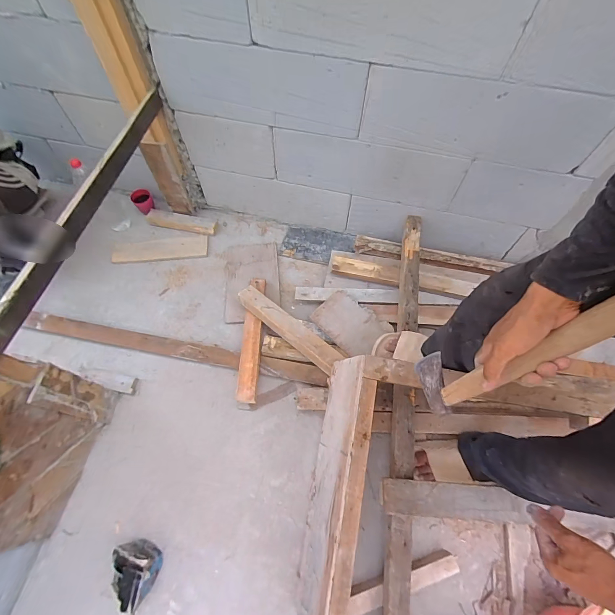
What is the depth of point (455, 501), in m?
0.720
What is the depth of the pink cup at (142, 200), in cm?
134.8
